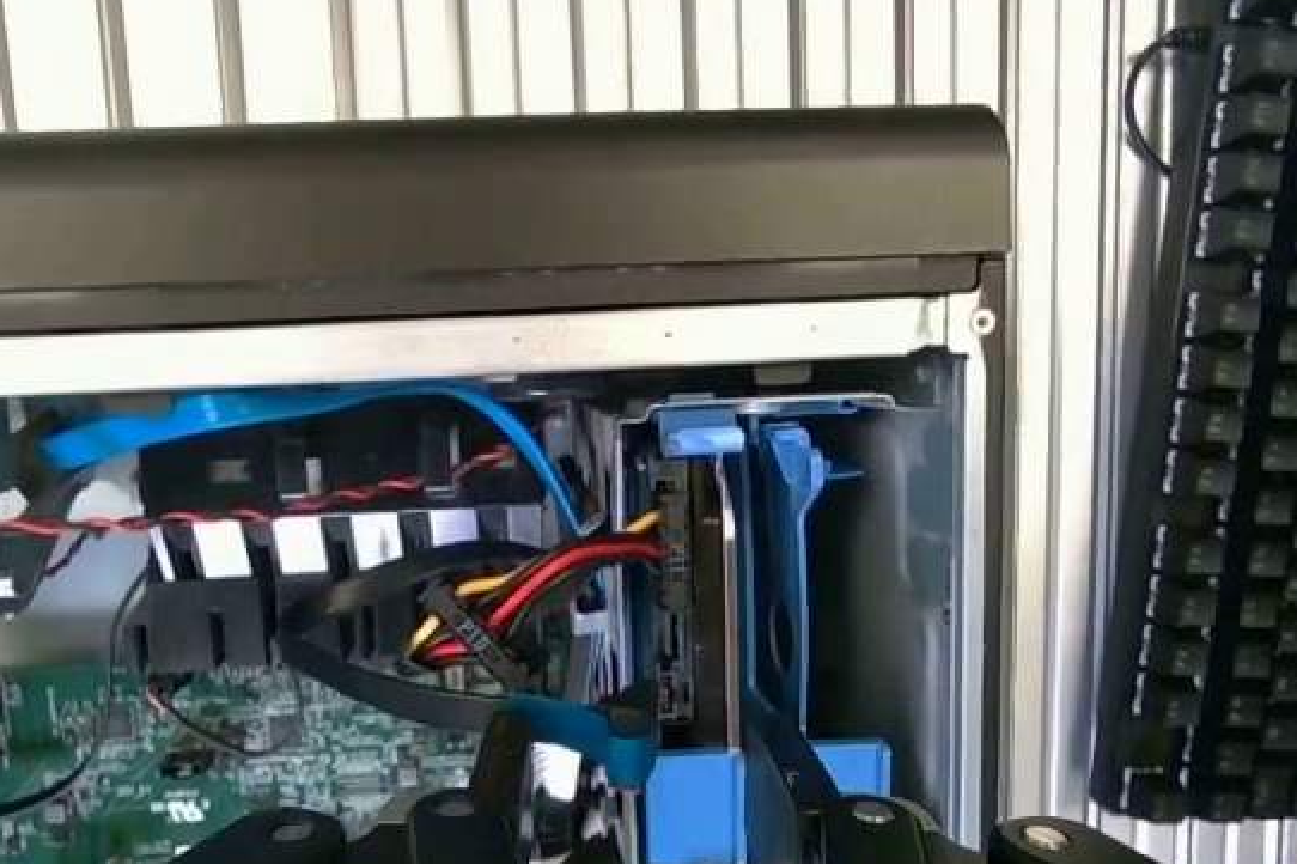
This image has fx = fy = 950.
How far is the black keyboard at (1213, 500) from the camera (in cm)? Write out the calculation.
Physical span ≈ 28.9 cm
Edge pixels: (1213, 32), (1213, 819)
Span in pixels = 819 − 32 = 787 px
Depth = focal length × physical span / span in pixels = 950 × 28.9 / 787 = 34.9 cm
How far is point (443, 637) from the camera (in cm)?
16.7
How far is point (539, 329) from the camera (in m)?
0.177
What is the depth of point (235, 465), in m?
0.244
